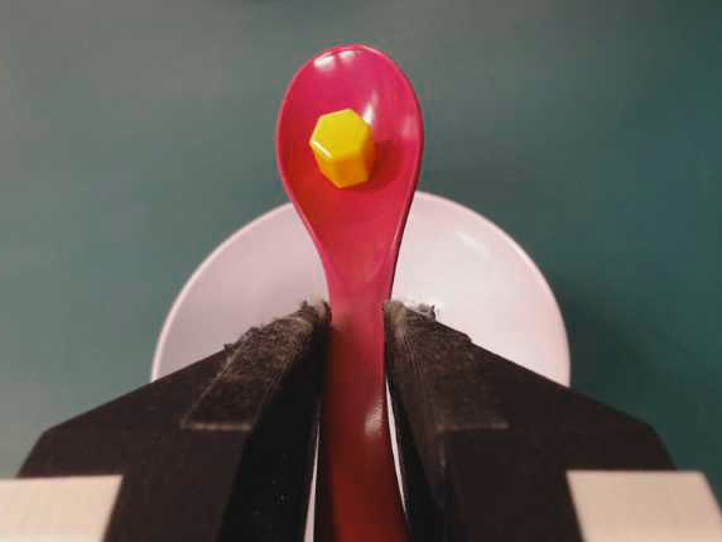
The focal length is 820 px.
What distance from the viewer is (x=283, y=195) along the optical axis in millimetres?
429

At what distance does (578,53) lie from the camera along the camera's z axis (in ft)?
1.476

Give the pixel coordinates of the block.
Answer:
(345, 147)

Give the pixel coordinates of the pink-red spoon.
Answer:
(350, 220)

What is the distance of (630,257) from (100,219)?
0.890 ft

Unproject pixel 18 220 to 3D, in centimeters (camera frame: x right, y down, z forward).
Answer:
(-18.6, -2.7, 44.8)

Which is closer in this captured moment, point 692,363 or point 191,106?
point 692,363

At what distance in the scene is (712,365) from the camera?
0.343 m

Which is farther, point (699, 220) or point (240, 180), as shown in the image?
point (240, 180)

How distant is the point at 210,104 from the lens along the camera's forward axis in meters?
0.473

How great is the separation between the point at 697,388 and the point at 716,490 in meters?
0.043

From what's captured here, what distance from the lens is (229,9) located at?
1.689ft

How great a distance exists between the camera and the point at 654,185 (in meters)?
0.396

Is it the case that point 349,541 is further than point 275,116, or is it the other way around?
point 275,116

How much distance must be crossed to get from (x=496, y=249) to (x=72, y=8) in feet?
1.193

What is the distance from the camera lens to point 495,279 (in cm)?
32.9

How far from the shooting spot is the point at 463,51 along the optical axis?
0.464 meters

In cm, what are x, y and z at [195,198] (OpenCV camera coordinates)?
(-8.8, -3.8, 43.7)

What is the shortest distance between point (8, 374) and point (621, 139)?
1.062 ft
